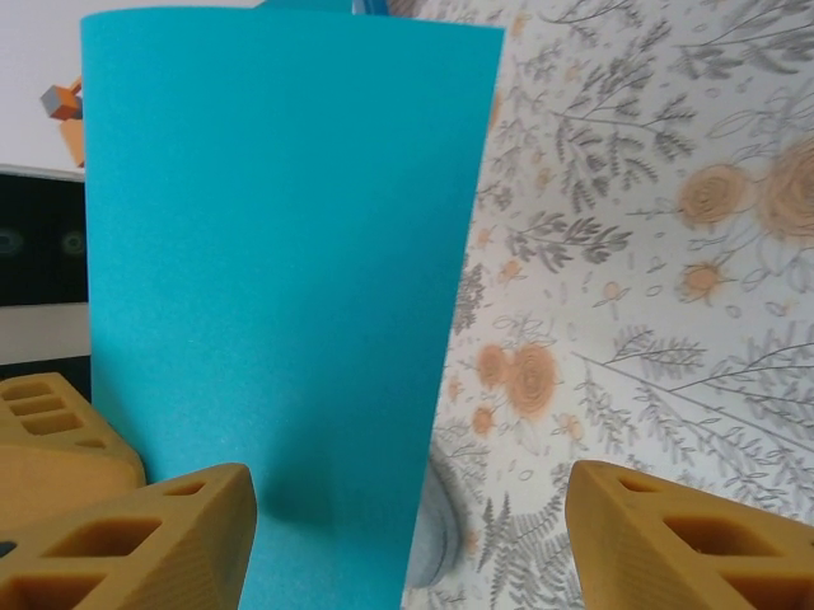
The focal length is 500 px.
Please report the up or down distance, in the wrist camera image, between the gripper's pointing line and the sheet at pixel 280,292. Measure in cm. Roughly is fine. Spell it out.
Up by three centimetres.
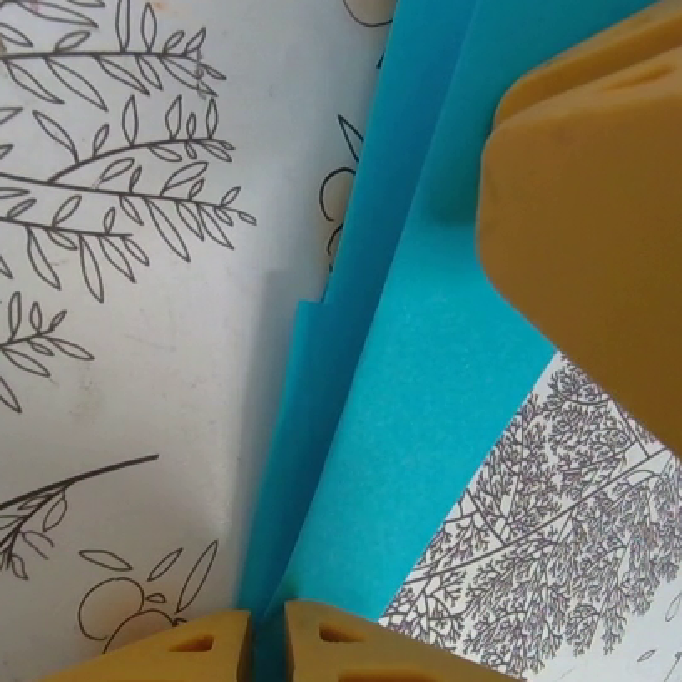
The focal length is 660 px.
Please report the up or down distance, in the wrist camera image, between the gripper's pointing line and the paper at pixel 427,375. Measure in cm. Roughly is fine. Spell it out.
Up by four centimetres.
